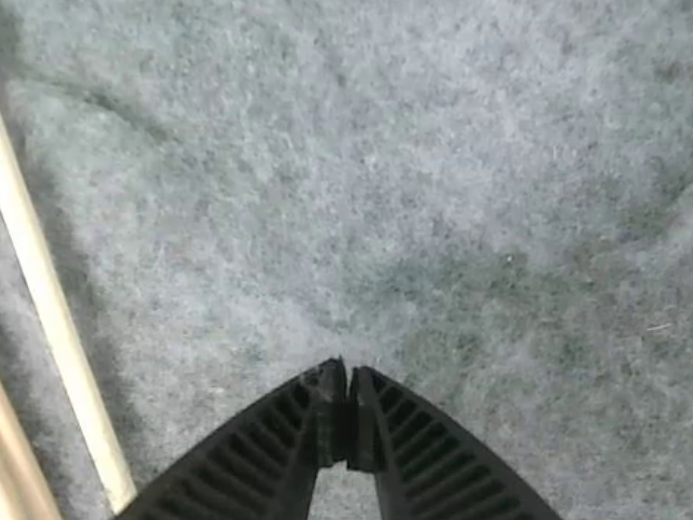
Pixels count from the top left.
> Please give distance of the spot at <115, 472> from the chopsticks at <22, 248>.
2.0 inches
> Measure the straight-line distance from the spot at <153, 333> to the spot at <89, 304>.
0.6 inches
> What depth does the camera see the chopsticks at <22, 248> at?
5.5 inches
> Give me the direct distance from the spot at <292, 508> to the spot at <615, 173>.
3.8 inches
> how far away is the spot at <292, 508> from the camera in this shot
3.9 inches
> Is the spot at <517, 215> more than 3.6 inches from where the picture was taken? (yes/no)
Yes
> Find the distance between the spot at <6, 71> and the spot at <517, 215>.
4.3 inches
